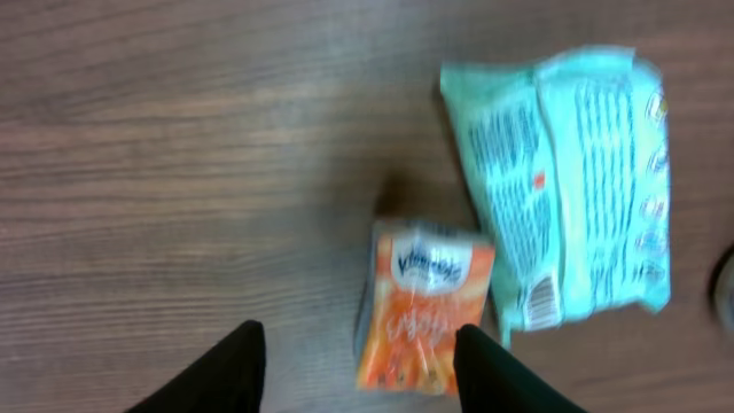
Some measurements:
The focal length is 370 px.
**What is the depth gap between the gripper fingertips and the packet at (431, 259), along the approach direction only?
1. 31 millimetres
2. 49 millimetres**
2. 49 millimetres

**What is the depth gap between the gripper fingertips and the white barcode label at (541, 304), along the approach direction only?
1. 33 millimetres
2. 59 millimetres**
2. 59 millimetres

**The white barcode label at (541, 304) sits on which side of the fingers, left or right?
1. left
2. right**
2. right

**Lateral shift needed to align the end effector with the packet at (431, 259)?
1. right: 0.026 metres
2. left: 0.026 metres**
1. right: 0.026 metres

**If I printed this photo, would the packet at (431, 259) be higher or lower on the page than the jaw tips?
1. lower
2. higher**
2. higher

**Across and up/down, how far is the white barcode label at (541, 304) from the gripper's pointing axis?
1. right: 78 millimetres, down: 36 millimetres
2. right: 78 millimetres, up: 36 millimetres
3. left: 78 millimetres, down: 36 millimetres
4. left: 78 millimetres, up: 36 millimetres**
1. right: 78 millimetres, down: 36 millimetres

